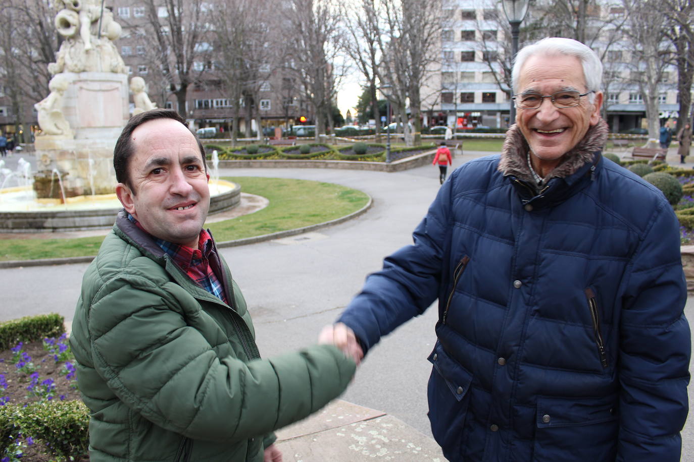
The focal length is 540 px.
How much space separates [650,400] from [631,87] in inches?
2565

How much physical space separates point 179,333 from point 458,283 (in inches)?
43.2

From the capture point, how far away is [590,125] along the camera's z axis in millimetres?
2059

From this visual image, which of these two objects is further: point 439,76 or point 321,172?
point 439,76

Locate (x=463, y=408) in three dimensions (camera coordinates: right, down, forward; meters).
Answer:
(0.46, 0.69, 2.10)

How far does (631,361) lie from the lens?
1.87 m

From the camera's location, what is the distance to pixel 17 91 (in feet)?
160

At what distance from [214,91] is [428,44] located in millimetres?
45742

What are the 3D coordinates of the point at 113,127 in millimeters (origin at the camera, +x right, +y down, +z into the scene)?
(-7173, -3194, 16547)

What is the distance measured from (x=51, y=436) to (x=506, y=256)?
9.39 feet

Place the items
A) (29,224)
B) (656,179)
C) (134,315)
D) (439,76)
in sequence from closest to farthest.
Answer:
(134,315)
(656,179)
(29,224)
(439,76)

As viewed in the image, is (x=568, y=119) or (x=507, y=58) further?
(x=507, y=58)

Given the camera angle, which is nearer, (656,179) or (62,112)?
(656,179)

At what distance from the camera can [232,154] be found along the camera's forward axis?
3259 cm

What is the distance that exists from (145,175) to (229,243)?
9711 millimetres

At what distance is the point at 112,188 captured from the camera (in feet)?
54.1

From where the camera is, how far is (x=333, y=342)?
1783 millimetres

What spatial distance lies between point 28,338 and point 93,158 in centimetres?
1185

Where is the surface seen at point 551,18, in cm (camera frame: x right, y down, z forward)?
(1604, -1664, 4212)

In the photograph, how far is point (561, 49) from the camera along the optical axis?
1964mm

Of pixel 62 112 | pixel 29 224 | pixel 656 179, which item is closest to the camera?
pixel 656 179

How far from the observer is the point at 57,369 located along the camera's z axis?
4688mm

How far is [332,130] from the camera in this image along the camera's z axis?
57.6 m
